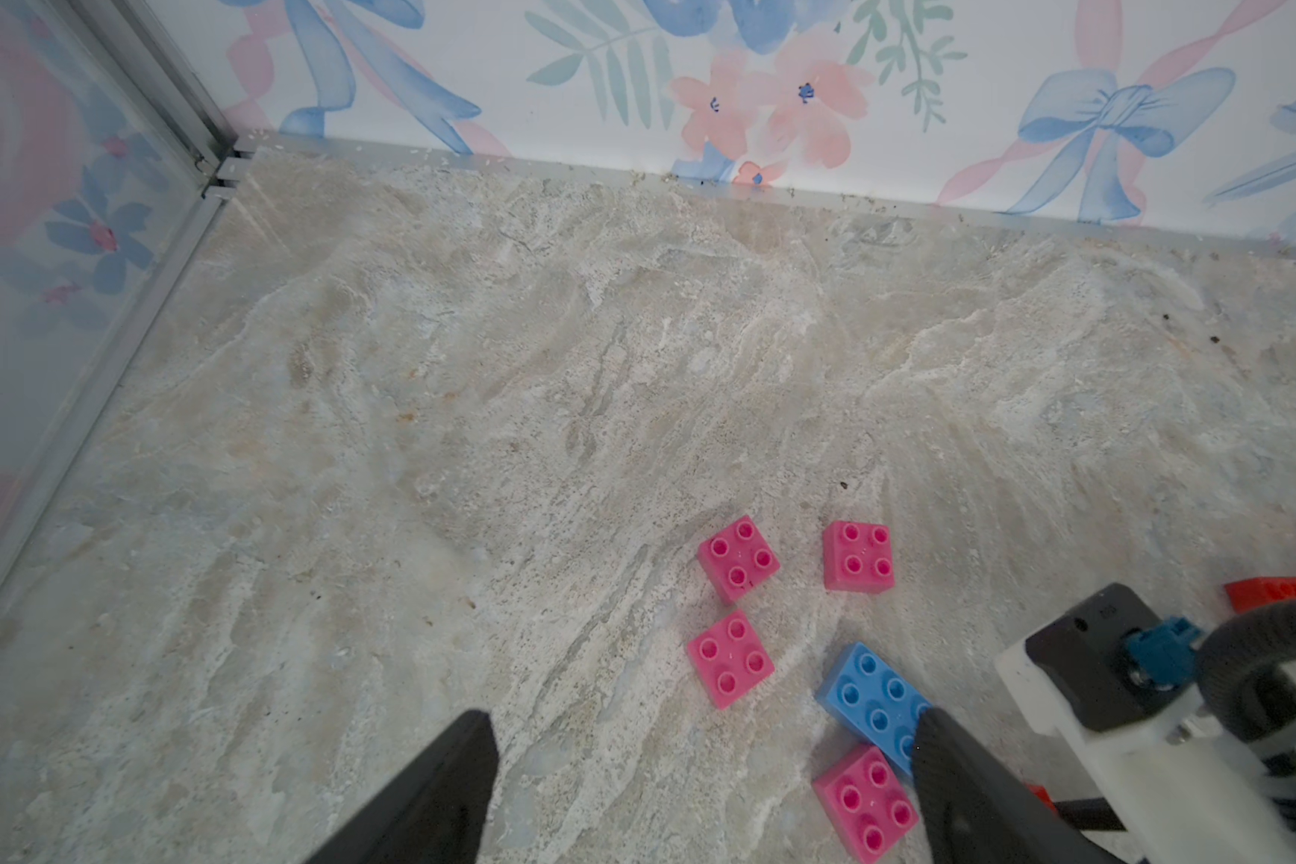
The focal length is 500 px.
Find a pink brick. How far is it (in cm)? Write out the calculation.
Pixel: (729, 659)
Edges: (701, 678), (759, 641)
Span in the image = sqrt((759 - 701)^2 + (678 - 641)^2) = 69 px
Actual span: about 3.2 cm
Depth = focal length * actual span / span in the image = 500 * 3.2 / 69 = 23.2 cm
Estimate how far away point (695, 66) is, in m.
0.356
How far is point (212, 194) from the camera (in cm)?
35.3
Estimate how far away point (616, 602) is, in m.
0.264
